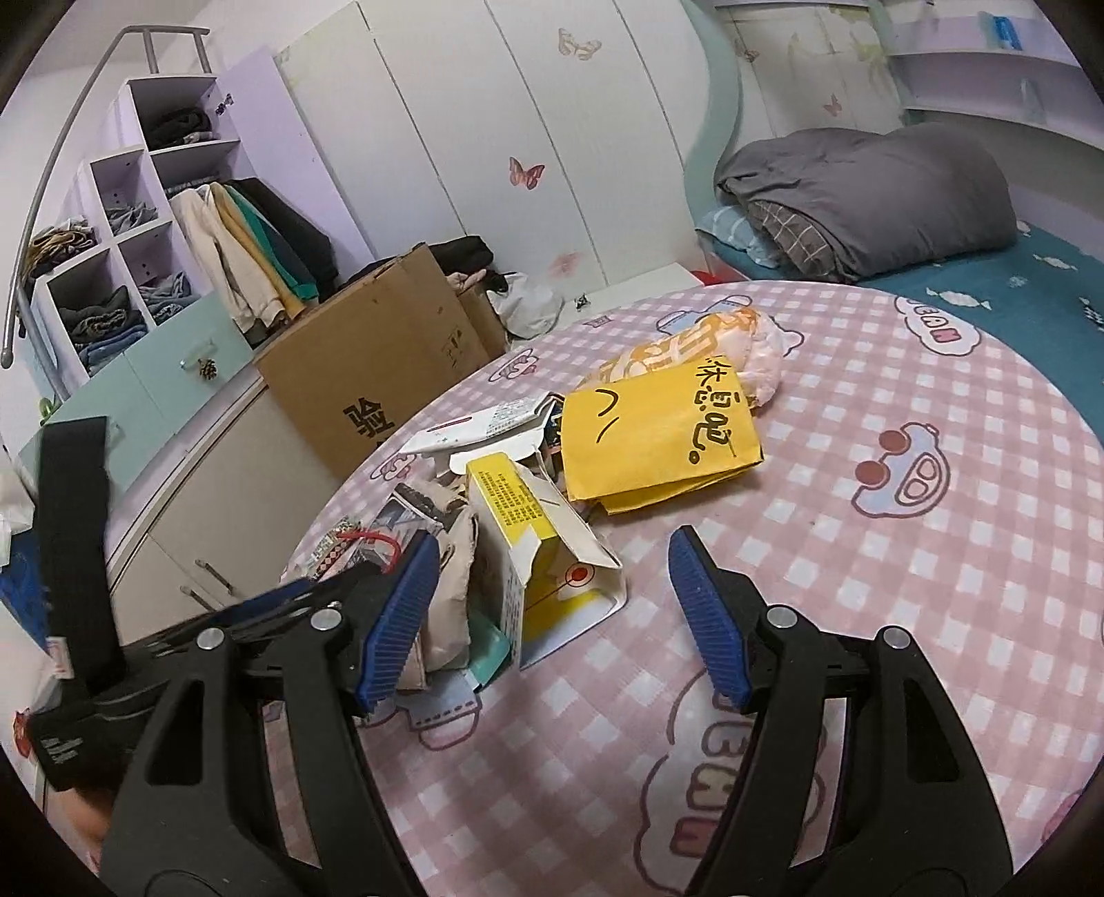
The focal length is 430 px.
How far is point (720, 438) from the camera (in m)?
0.178
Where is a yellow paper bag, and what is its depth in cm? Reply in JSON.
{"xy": [673, 425], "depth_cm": 18.6}
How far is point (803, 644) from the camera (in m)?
0.063
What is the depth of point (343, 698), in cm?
5.6
